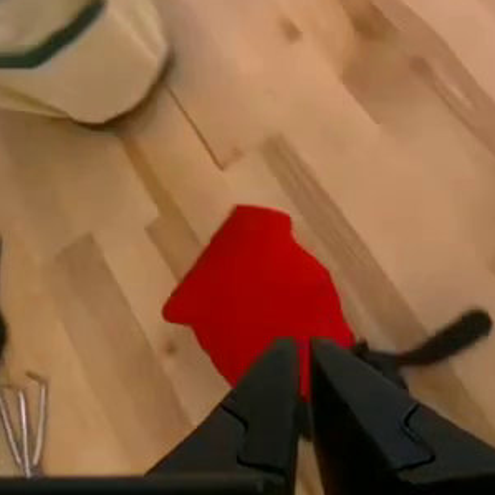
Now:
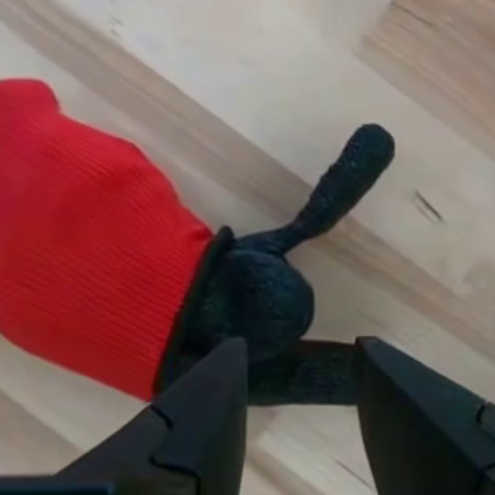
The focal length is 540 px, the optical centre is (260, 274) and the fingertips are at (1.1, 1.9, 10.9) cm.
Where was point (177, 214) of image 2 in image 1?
[340, 319]
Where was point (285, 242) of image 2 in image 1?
[400, 362]
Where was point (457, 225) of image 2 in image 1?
out of view
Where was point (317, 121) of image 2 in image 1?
[447, 295]
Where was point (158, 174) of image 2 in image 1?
[334, 293]
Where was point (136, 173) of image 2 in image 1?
[327, 287]
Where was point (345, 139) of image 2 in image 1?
[459, 311]
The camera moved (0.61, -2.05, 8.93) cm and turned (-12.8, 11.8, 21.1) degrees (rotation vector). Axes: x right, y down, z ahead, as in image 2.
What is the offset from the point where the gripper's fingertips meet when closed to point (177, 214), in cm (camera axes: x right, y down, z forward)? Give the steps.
In image 1: (340, 319)
Lens distortion: small
With the camera's turn undone = (340, 319) rotated by (12.8, -11.8, -21.1) degrees = (219, 189)
Shift in x = 219 - 177 = 42 px
Pixels from centre = 219 - 260 = -41 px
Depth = (focal length * move right - pixels from centre * move ahead) / shift = (540 * 0.61 - (-41) * 8.93) / 42 = (329.4 - (-366.13)) / 42 = 695.53 / 42 = 16.6 cm
Right of the camera = (x - centre x) * depth / focal length = (177 - 260) * 16.6 / 540 = -2.6 cm
Down from the camera = (y - centre y) * depth / focal length = (214 - 274) * 16.6 / 540 = -1.8 cm
Offset = (right, down, depth) - fingertips = (-2.6, -1.8, 16.6) - (1.1, 1.9, 10.9) = (-3.7, -3.7, 5.7) cm
Would closing now pinch that exact spot? no
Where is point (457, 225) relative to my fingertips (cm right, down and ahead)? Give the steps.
In image 1: out of view, so can't triangulate
Depth by eye ≈ 18.3 cm
Right of the camera = (x - centre x) * depth / focal length = (457 - 260) * 18.3 / 540 = 6.7 cm
Down from the camera = (y - centre y) * depth / focal length = (225 - 274) * 18.3 / 540 = -1.7 cm
Offset = (right, down, depth) - fingertips = (6.7, -1.7, 18.3) - (1.1, 1.9, 10.9) = (5.6, -3.6, 7.4) cm
Would closing now pinch that exact spot? no
